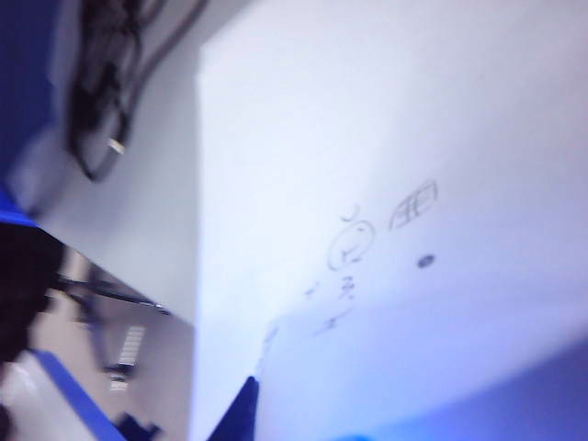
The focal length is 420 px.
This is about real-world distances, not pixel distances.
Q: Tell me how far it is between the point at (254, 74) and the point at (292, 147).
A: 6.6 centimetres
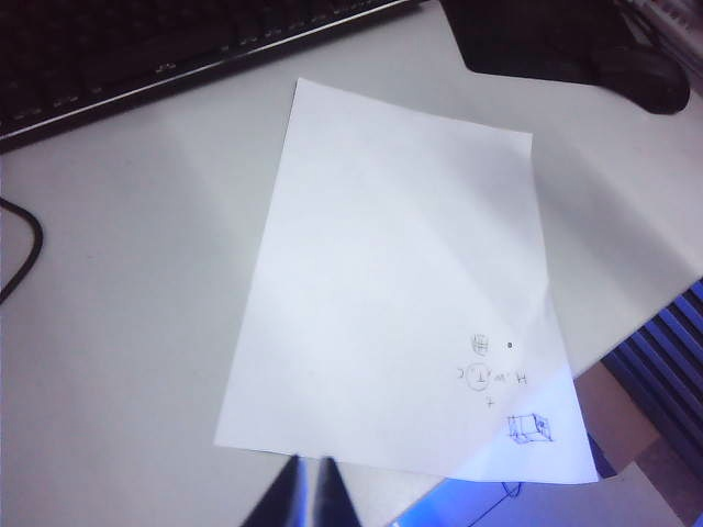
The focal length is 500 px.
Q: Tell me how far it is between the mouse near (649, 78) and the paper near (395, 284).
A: 37.7 centimetres
